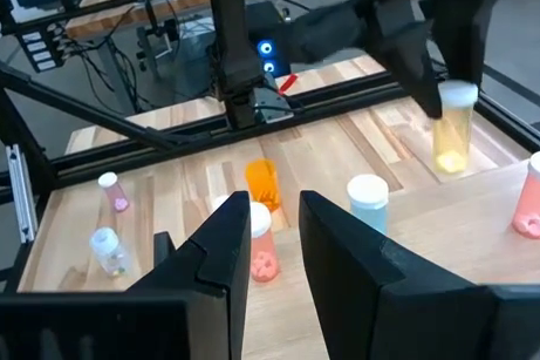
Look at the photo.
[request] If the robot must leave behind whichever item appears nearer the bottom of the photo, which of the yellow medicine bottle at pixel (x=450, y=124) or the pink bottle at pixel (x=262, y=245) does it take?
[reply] the yellow medicine bottle
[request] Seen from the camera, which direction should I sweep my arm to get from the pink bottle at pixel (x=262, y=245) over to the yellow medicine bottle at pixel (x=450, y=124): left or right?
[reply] right
